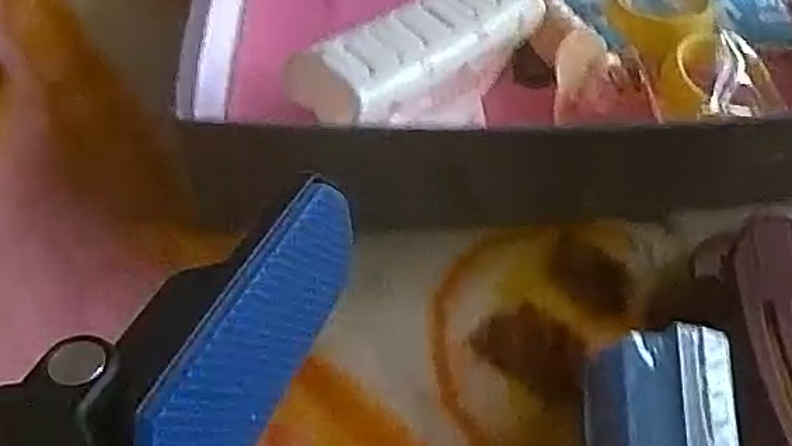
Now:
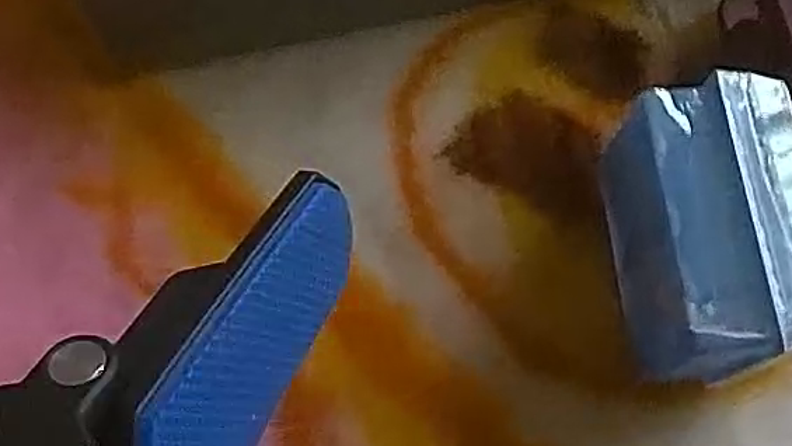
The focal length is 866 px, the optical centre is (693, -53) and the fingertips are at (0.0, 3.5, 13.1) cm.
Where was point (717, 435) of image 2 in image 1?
out of view
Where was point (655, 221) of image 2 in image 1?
[618, 420]
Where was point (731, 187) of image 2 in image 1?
[674, 406]
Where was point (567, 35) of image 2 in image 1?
[571, 260]
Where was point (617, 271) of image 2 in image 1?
out of view
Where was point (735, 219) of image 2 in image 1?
[674, 428]
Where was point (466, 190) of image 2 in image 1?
[482, 372]
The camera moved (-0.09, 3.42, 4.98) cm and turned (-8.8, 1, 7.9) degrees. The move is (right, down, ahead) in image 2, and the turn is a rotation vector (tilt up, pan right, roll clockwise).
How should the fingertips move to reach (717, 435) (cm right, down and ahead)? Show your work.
Same point in image 1: out of view, so can't triangulate
Estimated depth: about 12.1 cm
Right of the camera: about 0.4 cm
Down from the camera: about 7.7 cm
Offset = (right, down, depth) - fingertips = (0.4, 7.7, 12.1) - (0.0, 3.5, 13.1) = (0.4, 4.2, -1.0) cm
Would the fingertips close on that exact spot? no
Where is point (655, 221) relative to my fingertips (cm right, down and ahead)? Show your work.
Same point in image 1: (618, 420)
Lens distortion: too large to triangulate
Estimated depth: about 11.8 cm
Right of the camera: about -0.5 cm
Down from the camera: about 3.9 cm
Offset = (right, down, depth) - fingertips = (-0.5, 3.9, 11.8) - (0.0, 3.5, 13.1) = (-0.5, 0.4, -1.3) cm
Would the fingertips close on that exact spot? yes
